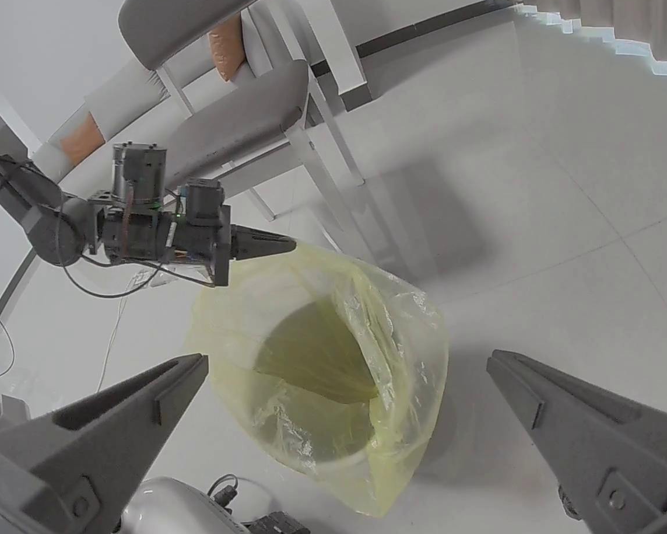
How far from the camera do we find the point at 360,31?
60.01 inches

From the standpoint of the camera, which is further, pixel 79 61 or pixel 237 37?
pixel 79 61

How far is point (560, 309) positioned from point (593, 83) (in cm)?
87.0

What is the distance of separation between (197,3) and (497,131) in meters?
0.895

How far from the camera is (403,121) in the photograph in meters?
1.035

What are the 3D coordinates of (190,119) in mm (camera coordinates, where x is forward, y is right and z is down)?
(635, -353, -342)

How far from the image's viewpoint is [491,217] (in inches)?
25.49

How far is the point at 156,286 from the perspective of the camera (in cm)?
110.4

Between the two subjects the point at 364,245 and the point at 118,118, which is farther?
the point at 118,118

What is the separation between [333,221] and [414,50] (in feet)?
4.297

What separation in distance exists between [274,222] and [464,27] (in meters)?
1.654

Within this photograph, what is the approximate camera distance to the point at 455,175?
2.526 ft

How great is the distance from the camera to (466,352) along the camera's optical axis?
52.4 centimetres

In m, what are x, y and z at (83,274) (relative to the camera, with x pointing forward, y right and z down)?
(1.498, -1.463, 0.104)

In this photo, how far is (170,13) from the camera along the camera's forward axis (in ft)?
1.589

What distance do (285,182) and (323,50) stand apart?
0.603m

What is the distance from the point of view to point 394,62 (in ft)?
4.662

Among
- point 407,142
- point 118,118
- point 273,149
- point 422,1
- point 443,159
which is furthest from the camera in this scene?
point 118,118

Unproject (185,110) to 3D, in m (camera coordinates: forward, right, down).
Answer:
(0.688, -0.401, -0.402)

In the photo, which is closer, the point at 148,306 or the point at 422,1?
the point at 148,306

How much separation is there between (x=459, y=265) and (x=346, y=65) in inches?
40.51

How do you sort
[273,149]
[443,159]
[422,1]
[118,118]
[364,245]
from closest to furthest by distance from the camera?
1. [273,149]
2. [364,245]
3. [443,159]
4. [422,1]
5. [118,118]

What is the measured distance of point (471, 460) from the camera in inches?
16.75
